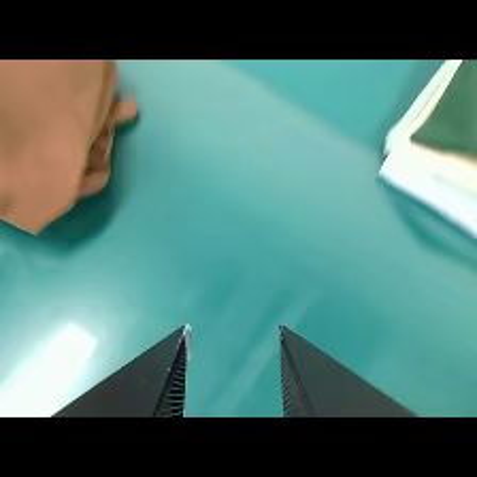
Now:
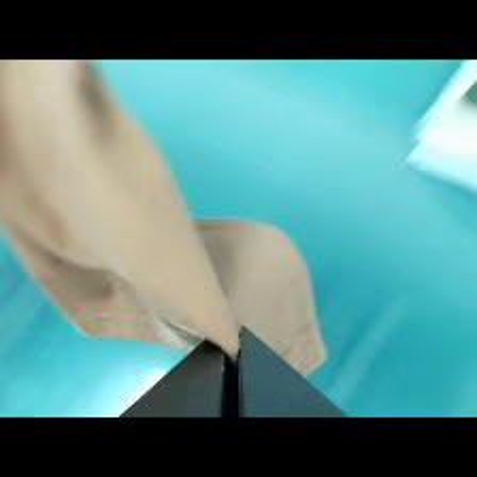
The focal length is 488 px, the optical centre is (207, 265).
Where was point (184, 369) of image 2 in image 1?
on the gripper
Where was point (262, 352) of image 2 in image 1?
on the gripper
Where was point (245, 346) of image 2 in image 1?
on the gripper
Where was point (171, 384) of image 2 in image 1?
on the gripper
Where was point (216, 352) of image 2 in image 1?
on the gripper
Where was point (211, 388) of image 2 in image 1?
on the gripper
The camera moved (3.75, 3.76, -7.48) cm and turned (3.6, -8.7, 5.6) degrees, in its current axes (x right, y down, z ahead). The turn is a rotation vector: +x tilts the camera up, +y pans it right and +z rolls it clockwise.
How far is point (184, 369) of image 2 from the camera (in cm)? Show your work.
Match in image 1: it moves with the camera, so can't triangulate
Depth by eye ≈ 13.1 cm
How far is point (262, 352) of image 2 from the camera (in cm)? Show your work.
Match in image 1: it moves with the camera, so can't triangulate
Depth by eye ≈ 14.0 cm
